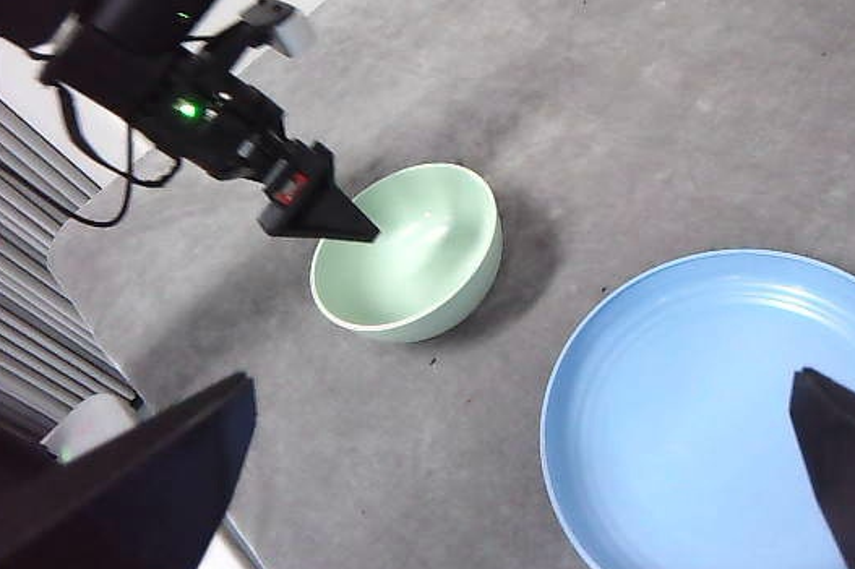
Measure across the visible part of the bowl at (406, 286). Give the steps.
Actual size ≈ 13.8 cm
Edge pixels: (354, 330), (476, 175)
Size in pixels = √((476 - 354)² + (330 - 175)²) = 197 px
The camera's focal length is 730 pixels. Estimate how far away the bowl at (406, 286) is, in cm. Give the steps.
Distance from the camera = focal length · actual size / size in pixels = 730 · 13.8 / 197 = 51.1 cm
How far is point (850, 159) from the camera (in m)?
0.47
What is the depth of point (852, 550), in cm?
10.4
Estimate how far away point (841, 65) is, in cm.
52.1
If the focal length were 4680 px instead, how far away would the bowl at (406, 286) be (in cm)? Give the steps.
Distance from the camera = focal length · actual size / size in pixels = 4680 · 13.8 / 197 = 327.8 cm
